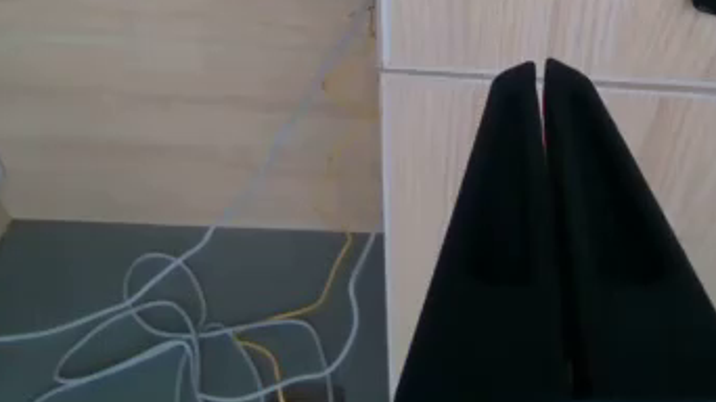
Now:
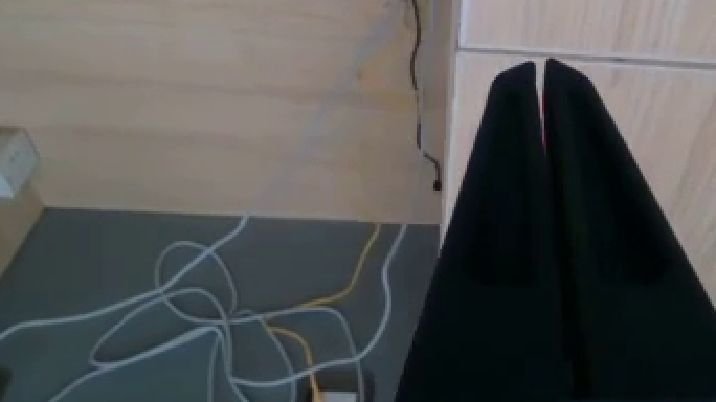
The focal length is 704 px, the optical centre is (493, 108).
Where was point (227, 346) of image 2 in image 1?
[195, 361]
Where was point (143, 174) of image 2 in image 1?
[111, 185]
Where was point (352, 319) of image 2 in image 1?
[323, 332]
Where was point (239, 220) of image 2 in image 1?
[207, 231]
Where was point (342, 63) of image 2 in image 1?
[309, 73]
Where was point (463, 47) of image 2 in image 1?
[387, 68]
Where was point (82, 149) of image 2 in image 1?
[48, 161]
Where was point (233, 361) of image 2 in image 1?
[201, 376]
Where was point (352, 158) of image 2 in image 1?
[324, 168]
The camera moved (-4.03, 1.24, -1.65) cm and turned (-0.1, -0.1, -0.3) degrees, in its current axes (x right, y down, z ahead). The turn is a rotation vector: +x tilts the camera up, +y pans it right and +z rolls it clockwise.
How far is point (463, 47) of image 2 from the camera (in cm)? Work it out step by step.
Same point in image 1: (387, 68)
Lens distortion: small
Corrected for the turn = (387, 68) rotated by (0.1, 0.1, 0.3) degrees = (388, 66)
Shift in x = 388 - 463 = -75 px
Pixels from centre = 388 - 493 = -105 px
Depth = (focal length * move right - pixels from centre * move ahead) / shift = (704 * (-4.03) - (-105) * (-1.65)) / (-75) = (-2837.12 - 173.25) / (-75) = -3010.37 / (-75) = 40.1 cm
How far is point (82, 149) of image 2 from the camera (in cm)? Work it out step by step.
Same point in image 1: (48, 161)
Lens distortion: small
Corrected for the turn = (48, 161) rotated by (0.1, 0.1, 0.3) degrees = (50, 157)
Shift in x = 50 - 82 = -32 px
Pixels from centre = 50 - 493 = -443 px
Depth = (focal length * move right - pixels from centre * move ahead) / shift = (704 * (-4.03) - (-443) * (-1.65)) / (-32) = (-2837.12 - 730.95) / (-32) = -3568.07 / (-32) = 111.5 cm
